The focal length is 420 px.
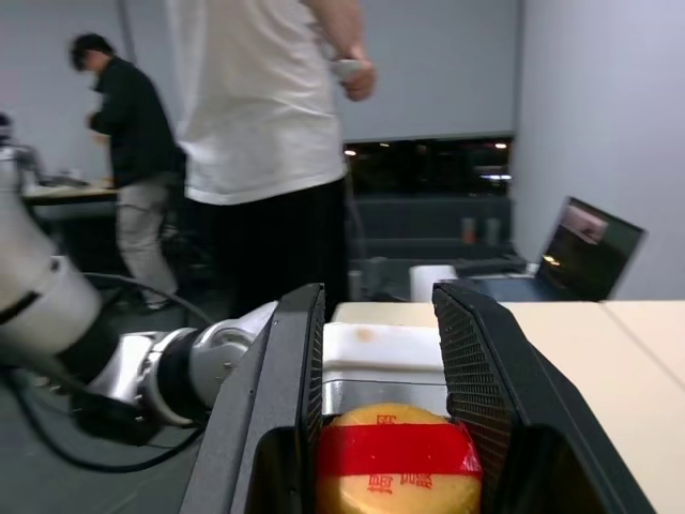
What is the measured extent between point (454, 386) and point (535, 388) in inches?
0.96

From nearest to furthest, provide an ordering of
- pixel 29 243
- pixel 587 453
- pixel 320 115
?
1. pixel 587 453
2. pixel 29 243
3. pixel 320 115

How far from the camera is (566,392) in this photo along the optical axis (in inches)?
2.50

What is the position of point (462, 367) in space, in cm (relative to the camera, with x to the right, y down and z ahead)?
(2.4, 2.1, 8.1)

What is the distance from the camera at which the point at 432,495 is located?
0.066 meters

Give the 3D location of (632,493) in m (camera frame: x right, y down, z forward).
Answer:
(0.038, 0.030, 0.054)

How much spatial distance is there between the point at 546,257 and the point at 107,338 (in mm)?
885

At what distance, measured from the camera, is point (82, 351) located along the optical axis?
10.52 inches

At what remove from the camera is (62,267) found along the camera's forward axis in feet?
0.855

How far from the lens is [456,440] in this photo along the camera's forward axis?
6.8 centimetres

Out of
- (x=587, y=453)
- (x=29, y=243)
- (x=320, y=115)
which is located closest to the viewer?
(x=587, y=453)

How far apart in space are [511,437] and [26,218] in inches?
11.23

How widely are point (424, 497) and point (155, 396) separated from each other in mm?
261

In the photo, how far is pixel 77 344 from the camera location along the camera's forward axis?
0.863ft

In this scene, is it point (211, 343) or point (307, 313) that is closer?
point (307, 313)

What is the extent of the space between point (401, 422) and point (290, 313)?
0.089 feet

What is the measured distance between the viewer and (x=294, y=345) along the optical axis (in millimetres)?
69

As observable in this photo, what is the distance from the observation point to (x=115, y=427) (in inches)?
11.00

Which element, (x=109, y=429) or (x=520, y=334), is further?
(x=109, y=429)

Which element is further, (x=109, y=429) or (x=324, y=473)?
(x=109, y=429)

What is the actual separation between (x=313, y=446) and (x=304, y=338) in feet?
0.054

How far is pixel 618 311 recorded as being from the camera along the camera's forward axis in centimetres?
57.2

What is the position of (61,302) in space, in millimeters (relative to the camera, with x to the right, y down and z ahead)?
(-167, 27, 251)
